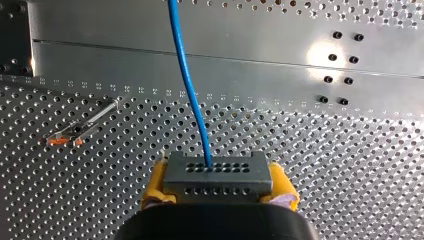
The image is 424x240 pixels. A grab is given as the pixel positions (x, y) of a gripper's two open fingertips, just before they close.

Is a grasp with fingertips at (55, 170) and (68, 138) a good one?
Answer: No

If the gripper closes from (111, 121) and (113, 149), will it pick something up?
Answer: No

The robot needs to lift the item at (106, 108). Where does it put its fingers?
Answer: [[72, 118], [75, 147]]

